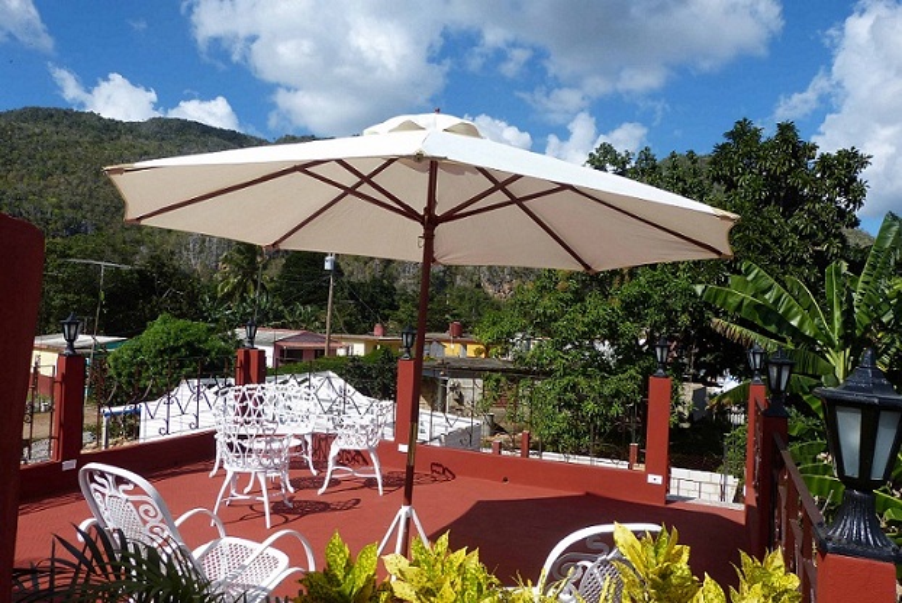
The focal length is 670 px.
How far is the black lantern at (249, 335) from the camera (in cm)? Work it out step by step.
Opposite edges: (251, 318), (251, 349)
Real span ≈ 36.9 cm
Apparent span = 349 - 318 = 31 px
Depth = focal length · real span / apparent span = 670 · 36.9 / 31 = 797.5 cm
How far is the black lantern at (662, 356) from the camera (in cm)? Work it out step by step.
Opposite edges: (662, 335), (662, 376)
Real span ≈ 37.9 cm
Apparent span = 376 - 335 = 41 px
Depth = focal length · real span / apparent span = 670 · 37.9 / 41 = 619.3 cm
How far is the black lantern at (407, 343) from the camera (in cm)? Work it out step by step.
Opposite edges: (408, 326), (408, 358)
Real span ≈ 34.8 cm
Apparent span = 358 - 326 = 32 px
Depth = focal length · real span / apparent span = 670 · 34.8 / 32 = 728.6 cm
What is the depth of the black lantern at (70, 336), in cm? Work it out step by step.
Opposite edges: (72, 311), (66, 353)
Real span ≈ 36.0 cm
Apparent span = √((72 - 66)² + (353 - 311)²) = 42 px
Depth = focal length · real span / apparent span = 670 · 36.0 / 42 = 574.3 cm
